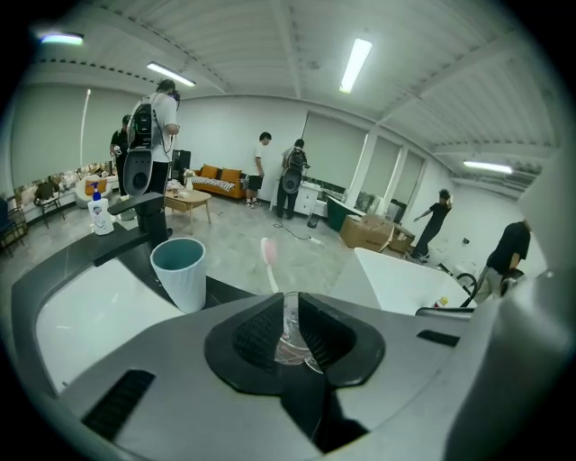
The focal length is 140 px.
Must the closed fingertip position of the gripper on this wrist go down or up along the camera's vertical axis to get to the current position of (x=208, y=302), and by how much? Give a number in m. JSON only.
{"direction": "down", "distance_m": 0.091}

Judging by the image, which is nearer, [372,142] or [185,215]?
[185,215]

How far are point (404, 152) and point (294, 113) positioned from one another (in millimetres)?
2957

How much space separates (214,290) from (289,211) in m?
2.64

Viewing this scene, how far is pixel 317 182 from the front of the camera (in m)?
3.38

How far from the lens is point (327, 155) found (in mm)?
3091

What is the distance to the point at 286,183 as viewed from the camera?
7.823 ft

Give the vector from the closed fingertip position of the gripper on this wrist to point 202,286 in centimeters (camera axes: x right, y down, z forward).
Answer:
(-14.8, 4.0, 7.6)

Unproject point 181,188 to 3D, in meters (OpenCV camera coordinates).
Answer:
(-1.551, -0.569, 1.580)

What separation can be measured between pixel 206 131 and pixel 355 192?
435.5 cm

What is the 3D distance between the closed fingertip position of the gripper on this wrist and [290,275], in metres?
1.38

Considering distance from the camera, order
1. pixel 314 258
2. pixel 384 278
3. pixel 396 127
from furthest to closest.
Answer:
pixel 396 127
pixel 314 258
pixel 384 278

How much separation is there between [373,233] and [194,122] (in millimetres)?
5318

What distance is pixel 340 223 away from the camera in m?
2.83

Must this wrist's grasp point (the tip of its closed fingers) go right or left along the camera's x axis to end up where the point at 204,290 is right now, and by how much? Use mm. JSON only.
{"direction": "left", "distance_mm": 156}

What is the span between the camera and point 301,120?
2769 millimetres

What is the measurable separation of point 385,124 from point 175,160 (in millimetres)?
5553

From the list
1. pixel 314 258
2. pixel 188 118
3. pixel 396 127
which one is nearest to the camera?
pixel 314 258

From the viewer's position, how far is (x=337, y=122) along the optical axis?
2745 mm

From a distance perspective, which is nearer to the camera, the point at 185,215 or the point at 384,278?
the point at 384,278

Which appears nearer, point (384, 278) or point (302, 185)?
point (384, 278)

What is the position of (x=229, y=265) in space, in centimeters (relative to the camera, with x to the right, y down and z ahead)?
(-63.7, 37.7, 130.6)

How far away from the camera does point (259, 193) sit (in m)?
3.36

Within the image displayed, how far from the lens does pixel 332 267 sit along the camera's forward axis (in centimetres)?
170.4

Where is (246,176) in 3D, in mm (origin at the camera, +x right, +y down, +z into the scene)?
(-1134, -1342, 3234)

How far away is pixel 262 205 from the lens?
10.604 feet

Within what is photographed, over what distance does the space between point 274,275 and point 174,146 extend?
193.14 inches
